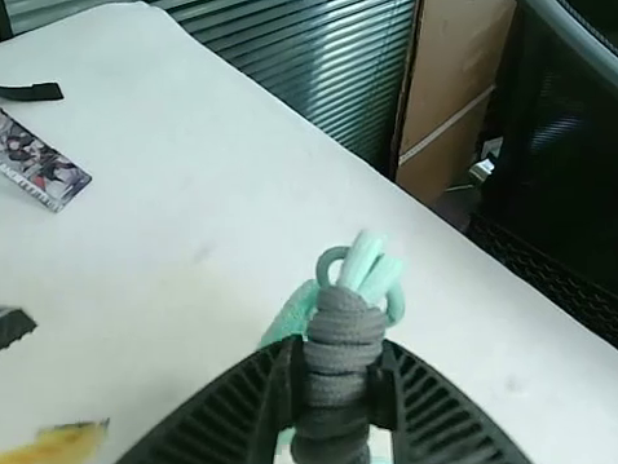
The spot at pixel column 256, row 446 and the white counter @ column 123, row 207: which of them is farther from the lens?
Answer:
the white counter @ column 123, row 207
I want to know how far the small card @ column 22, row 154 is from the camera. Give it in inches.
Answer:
20 inches
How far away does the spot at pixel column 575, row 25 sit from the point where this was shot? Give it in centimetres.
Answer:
46 centimetres
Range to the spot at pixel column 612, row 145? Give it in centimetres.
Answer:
49 centimetres
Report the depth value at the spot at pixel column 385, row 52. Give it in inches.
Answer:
45 inches
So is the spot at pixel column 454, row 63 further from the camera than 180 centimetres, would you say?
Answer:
no
